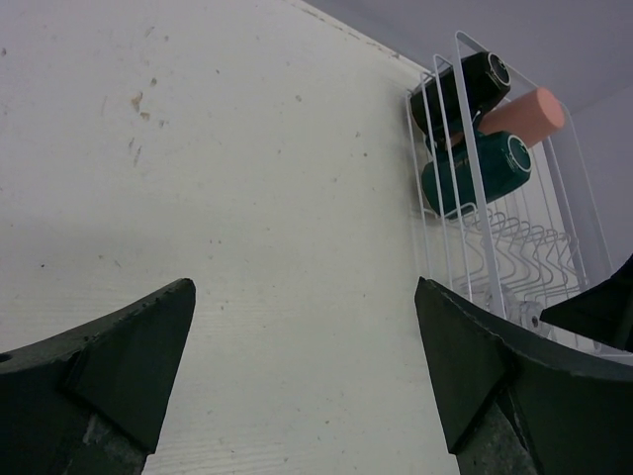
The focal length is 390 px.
Operator: Depth of the point at (203, 283) from the viewer? No need to be exact. Reply in plain English.
Robot: Close to 0.33 meters.
Operator: Is the point at (469, 419) less than 0.064 meters from the camera? (yes/no)
Robot: no
Operator: How far does the point at (285, 148) lie from the point of view of this shot? No need to be exact. Reply in plain English.
Robot: It's 0.42 meters away.
Operator: Along the viewing direction, how far away is the point at (230, 454)? No need to be exact. Reply in plain English.
Robot: Roughly 0.30 meters.
Operator: I need to know which is nearer the camera, the point at (412, 360) or the point at (284, 259). Reply in plain English.
Robot: It's the point at (284, 259).
